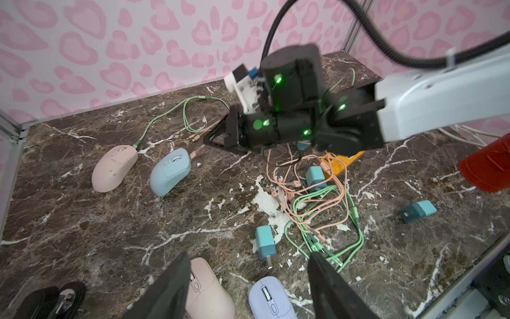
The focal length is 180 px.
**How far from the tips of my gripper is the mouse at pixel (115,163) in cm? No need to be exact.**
41

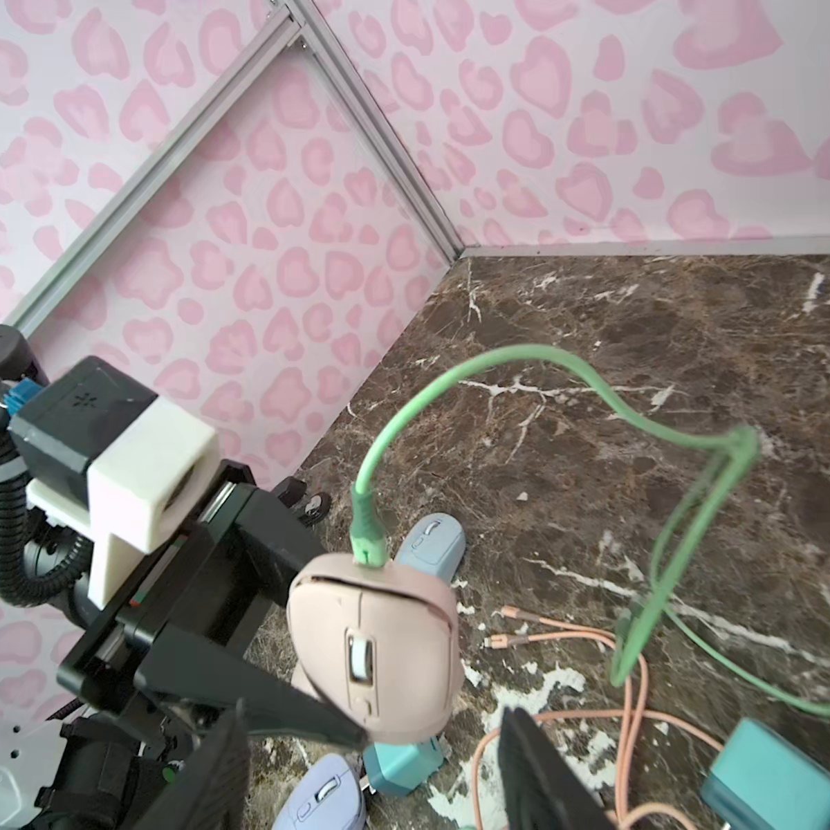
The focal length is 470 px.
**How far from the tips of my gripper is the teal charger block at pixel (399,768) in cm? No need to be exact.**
30

